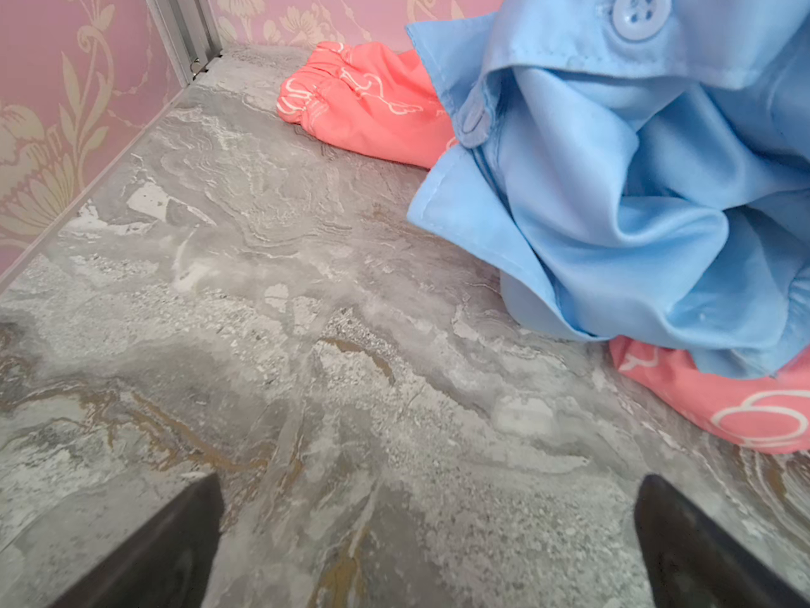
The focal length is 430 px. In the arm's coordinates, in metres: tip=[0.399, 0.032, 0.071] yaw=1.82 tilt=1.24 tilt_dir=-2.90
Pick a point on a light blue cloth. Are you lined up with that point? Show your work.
Light blue cloth: pixel (649, 227)
Spot straight below the gripper: (420, 565)
Gap right in the image ~ 0.063 m
Gap up in the image ~ 0.058 m
Image right, in the arm's axes = (cos(yaw), sin(yaw)) = (cos(1.82), sin(1.82)) = (-0.247, 0.969)
Image up, in the arm's axes = (-sin(yaw), cos(yaw)) = (-0.969, -0.247)
Move = gap right * image right + gap up * image up = 0.063 * (-0.247, 0.969) + 0.058 * (-0.969, -0.247) = (-0.072, 0.047) m
Target = tip + move = (0.399, 0.032) + (-0.072, 0.047) = (0.327, 0.079) m
Length of the move = sqrt((-0.072)**2 + 0.047**2) = 0.086 m
Lined up (within 0.02 m)? 0.086 >= 0.02, so no
